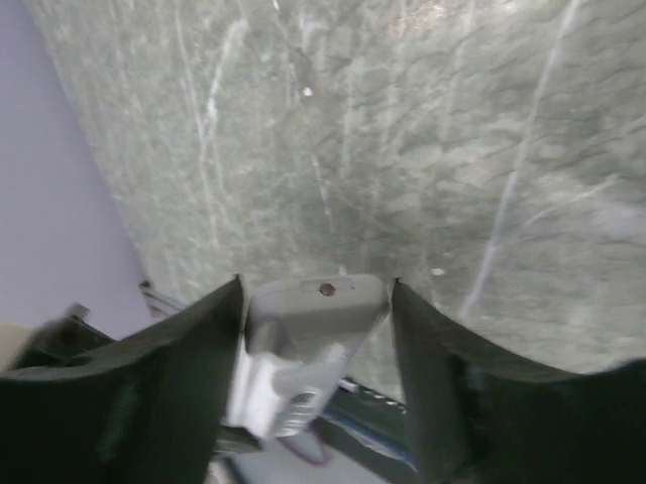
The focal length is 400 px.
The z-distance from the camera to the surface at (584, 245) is 181 millimetres.
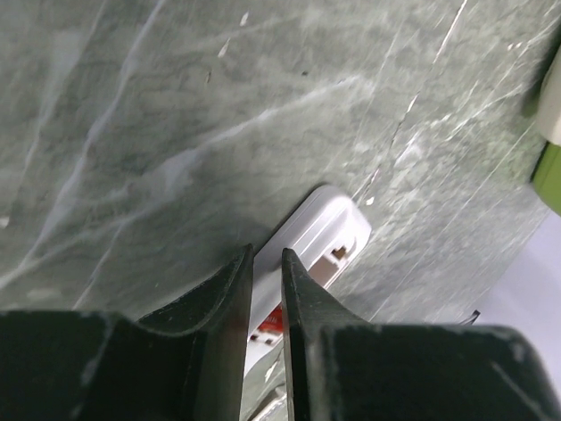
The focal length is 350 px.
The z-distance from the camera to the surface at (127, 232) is 114 millimetres.
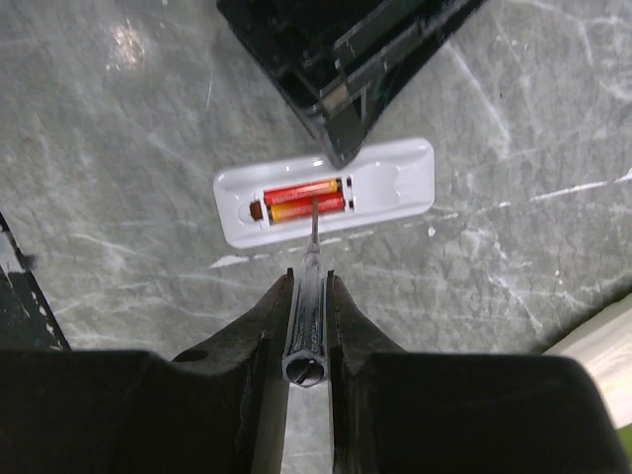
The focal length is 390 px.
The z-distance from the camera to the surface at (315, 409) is 316 millimetres.
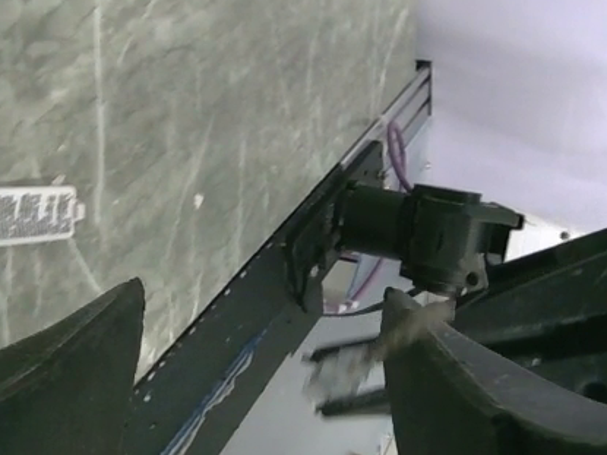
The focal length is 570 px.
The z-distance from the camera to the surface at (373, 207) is 504 millimetres.
